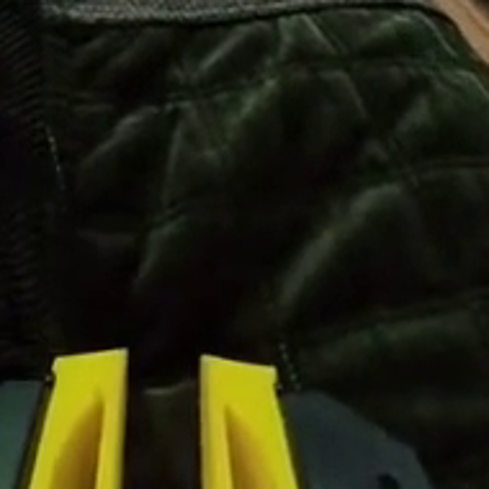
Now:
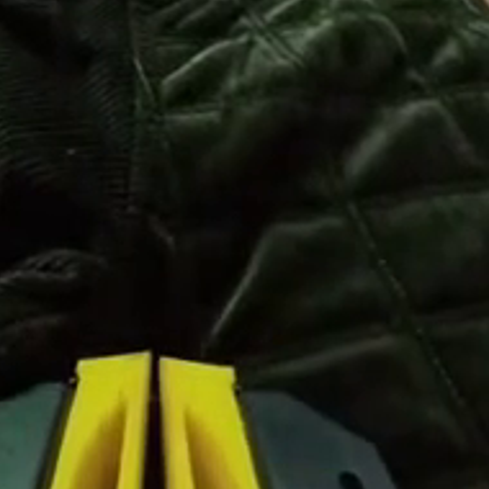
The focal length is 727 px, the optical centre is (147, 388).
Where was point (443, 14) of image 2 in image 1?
[415, 60]
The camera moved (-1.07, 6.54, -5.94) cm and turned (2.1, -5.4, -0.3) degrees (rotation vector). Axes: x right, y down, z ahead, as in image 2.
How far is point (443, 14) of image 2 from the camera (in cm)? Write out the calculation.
In image 1: (415, 60)
Lens distortion: too large to triangulate
Depth ≈ 37.8 cm
